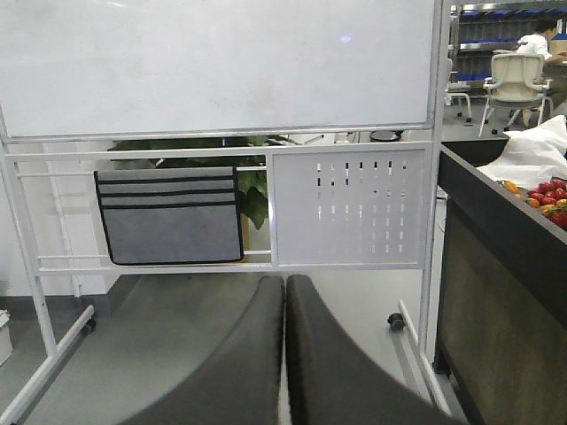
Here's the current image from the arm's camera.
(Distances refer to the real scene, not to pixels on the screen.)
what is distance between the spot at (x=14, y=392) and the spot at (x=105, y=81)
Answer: The 3D distance between the spot at (x=14, y=392) and the spot at (x=105, y=81) comes to 1.1 metres.
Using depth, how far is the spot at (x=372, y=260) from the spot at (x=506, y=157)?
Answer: Between the spot at (x=372, y=260) and the spot at (x=506, y=157), the distance is 0.5 metres.
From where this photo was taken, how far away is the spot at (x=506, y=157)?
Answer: The z-distance from the camera to the spot at (x=506, y=157) is 1.4 metres.
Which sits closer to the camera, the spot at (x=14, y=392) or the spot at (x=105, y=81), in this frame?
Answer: In this photo, of the spot at (x=14, y=392) and the spot at (x=105, y=81), the one closer to the camera is the spot at (x=105, y=81).
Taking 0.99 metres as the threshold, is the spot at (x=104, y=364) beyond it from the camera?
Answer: Yep.
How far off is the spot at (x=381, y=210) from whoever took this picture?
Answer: The spot at (x=381, y=210) is at a depth of 1.2 metres.
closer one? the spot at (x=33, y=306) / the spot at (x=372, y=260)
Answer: Measured from the camera, the closer of the spot at (x=33, y=306) and the spot at (x=372, y=260) is the spot at (x=372, y=260).
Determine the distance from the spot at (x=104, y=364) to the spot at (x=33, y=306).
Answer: In the real scene, the spot at (x=104, y=364) and the spot at (x=33, y=306) are separated by 0.5 metres, point to point.
